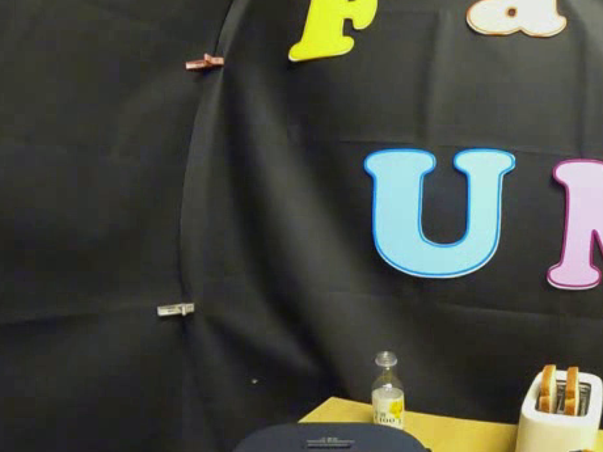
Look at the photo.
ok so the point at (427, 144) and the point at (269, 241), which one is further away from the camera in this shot The point at (269, 241)
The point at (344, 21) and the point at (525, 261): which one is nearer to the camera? The point at (525, 261)
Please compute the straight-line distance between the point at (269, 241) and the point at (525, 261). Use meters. Roughly 0.598 meters
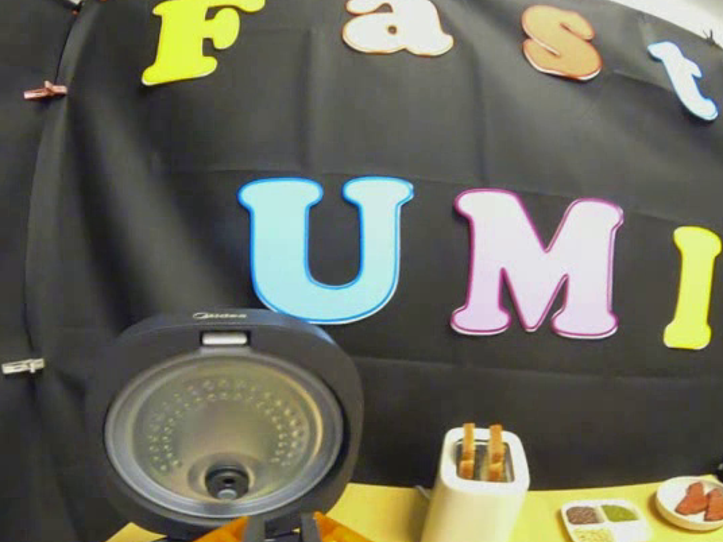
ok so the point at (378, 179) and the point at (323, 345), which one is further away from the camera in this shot The point at (378, 179)
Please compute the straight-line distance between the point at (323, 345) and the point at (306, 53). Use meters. Roughly 0.816 meters
